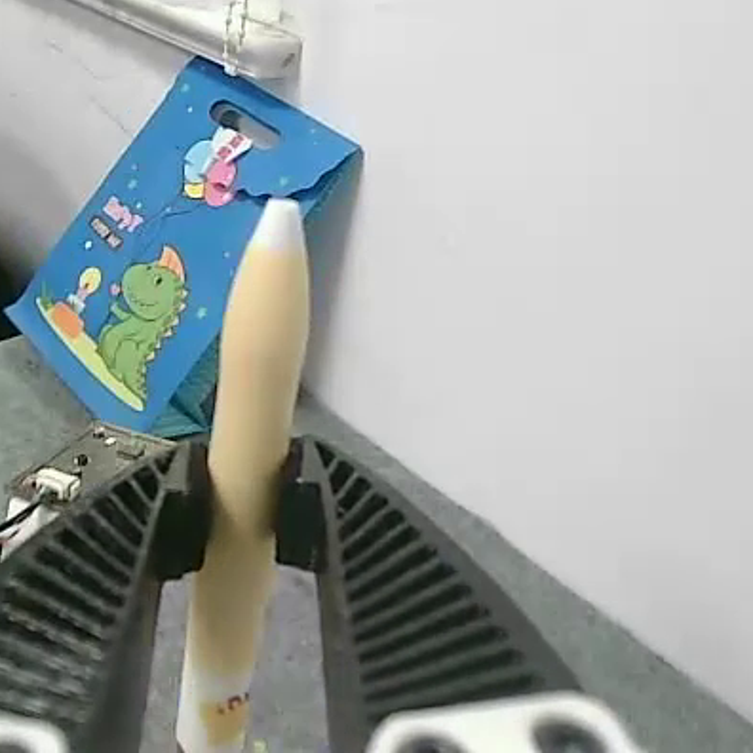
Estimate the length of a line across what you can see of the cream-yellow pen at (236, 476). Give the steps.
True span ≈ 1.0 cm
Opposite edges: (207, 472), (279, 482)
Span in pixels = √((279 − 207)² + (482 − 472)²) = 73 px
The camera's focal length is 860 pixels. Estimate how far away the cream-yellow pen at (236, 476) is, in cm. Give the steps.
Distance = focal length × true span ÷ span in pixels = 860 × 1.0 ÷ 73 = 11.8 cm
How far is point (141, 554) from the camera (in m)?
0.10
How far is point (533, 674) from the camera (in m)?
0.08
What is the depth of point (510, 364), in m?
0.54
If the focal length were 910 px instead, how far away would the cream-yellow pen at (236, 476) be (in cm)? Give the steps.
Distance = focal length × true span ÷ span in pixels = 910 × 1.0 ÷ 73 = 12.5 cm
